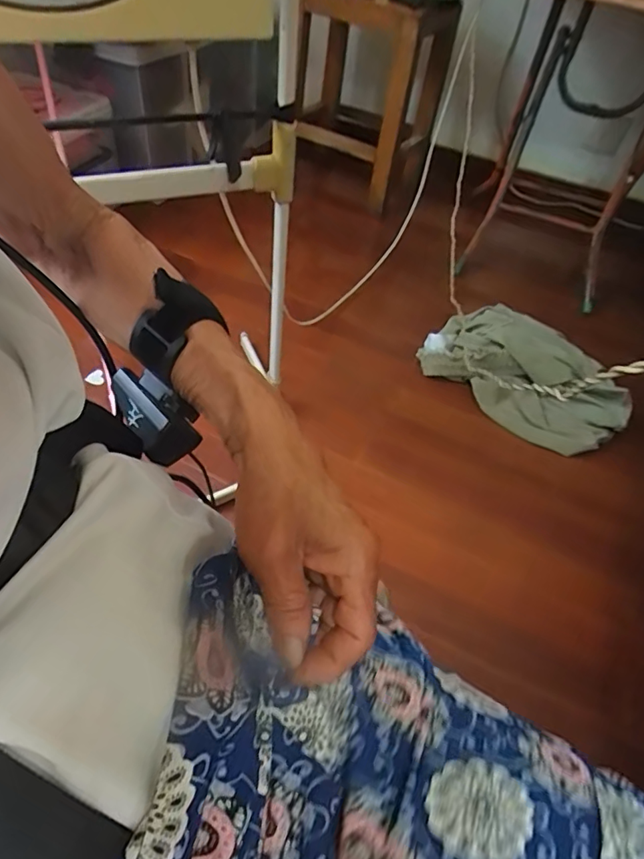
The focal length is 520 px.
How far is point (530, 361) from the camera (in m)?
0.896
